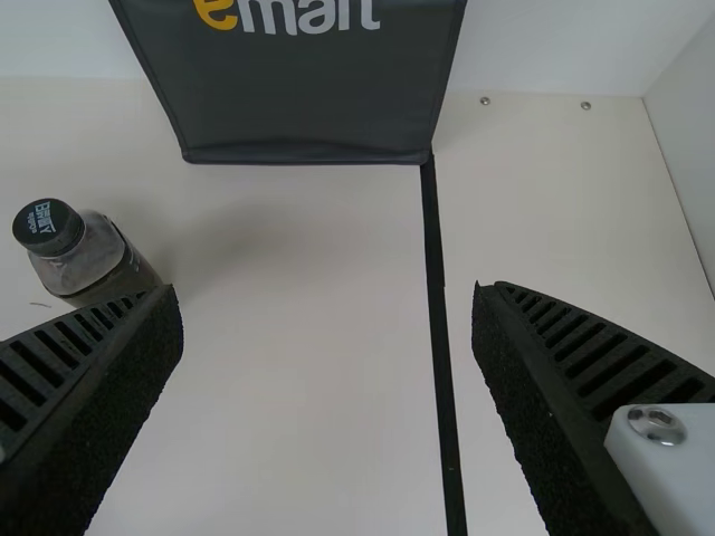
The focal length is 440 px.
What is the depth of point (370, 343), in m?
0.44
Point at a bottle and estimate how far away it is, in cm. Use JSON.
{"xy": [95, 262], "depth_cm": 32.9}
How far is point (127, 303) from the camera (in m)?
0.10
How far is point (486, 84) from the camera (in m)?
0.59
